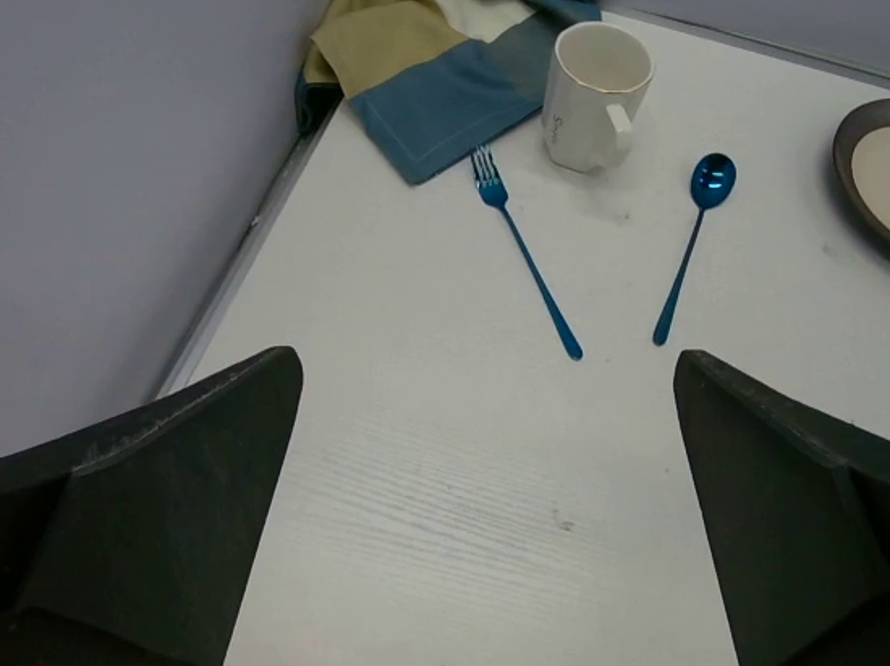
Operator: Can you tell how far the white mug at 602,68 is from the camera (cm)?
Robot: 53.5
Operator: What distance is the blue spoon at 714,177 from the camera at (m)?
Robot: 0.576
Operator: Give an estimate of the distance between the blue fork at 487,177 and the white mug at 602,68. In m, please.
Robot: 0.134
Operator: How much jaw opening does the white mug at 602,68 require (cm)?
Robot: 7.5
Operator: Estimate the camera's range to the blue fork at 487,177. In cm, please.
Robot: 56.2
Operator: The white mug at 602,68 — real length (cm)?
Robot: 12.4
